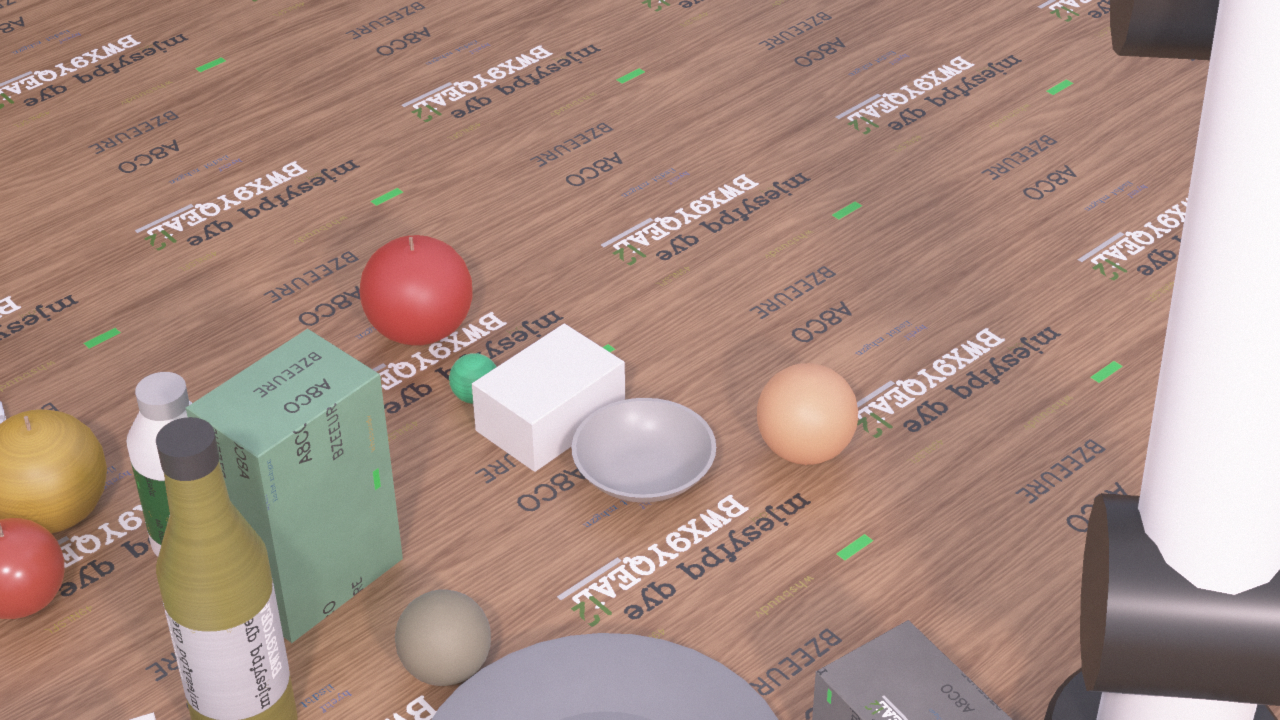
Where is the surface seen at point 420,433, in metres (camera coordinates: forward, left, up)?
(1.392, 0.149, -0.050)

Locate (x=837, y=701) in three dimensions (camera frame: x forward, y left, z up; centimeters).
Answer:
(112.9, -10.9, -18.8)

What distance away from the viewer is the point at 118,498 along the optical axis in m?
1.35

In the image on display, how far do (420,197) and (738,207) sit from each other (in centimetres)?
24.7

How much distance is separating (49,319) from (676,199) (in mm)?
476

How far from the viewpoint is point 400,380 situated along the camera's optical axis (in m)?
1.43

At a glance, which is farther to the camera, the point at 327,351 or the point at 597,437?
the point at 597,437

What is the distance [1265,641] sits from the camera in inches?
40.10

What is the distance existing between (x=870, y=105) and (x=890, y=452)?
41.1 cm

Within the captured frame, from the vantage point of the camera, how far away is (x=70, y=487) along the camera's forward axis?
1.28 metres

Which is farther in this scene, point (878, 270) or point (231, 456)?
point (878, 270)

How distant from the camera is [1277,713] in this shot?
1.20 metres

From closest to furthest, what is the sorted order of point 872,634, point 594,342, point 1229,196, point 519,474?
point 1229,196 → point 872,634 → point 519,474 → point 594,342

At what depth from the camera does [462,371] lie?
1.39 metres

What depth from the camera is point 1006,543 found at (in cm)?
130.9

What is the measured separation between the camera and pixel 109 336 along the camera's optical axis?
1471 millimetres

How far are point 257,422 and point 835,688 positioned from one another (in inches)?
14.10
